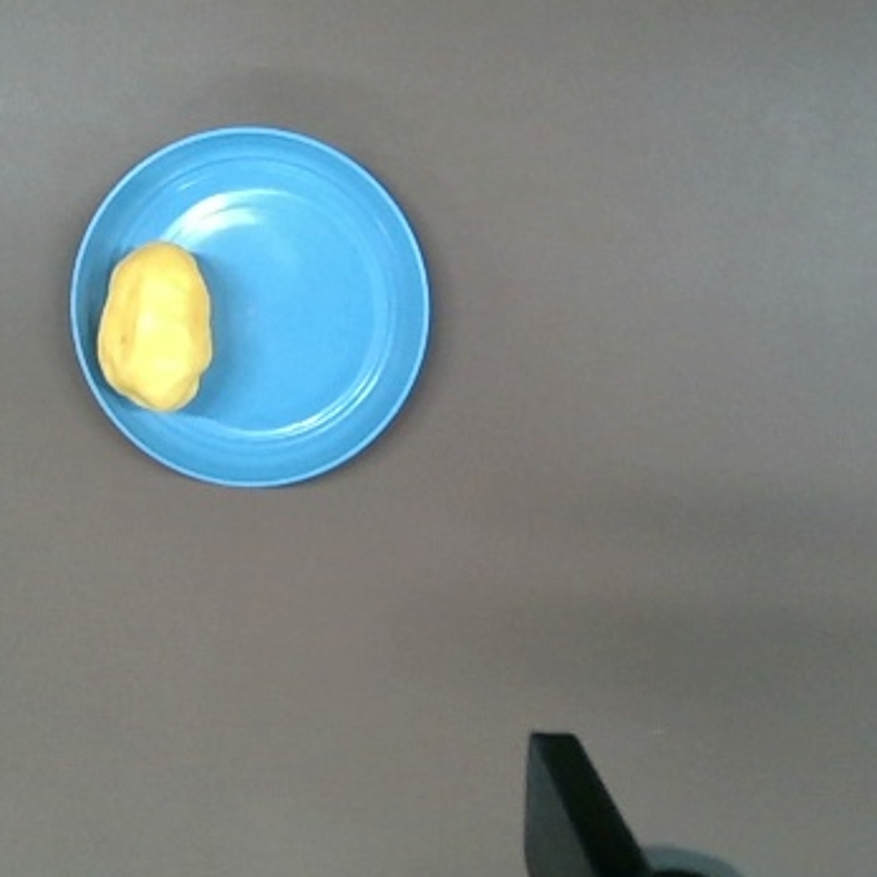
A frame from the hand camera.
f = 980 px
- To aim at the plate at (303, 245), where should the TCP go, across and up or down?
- Right 0.9 cm / up 10.1 cm.
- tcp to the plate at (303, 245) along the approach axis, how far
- 39.8 cm.
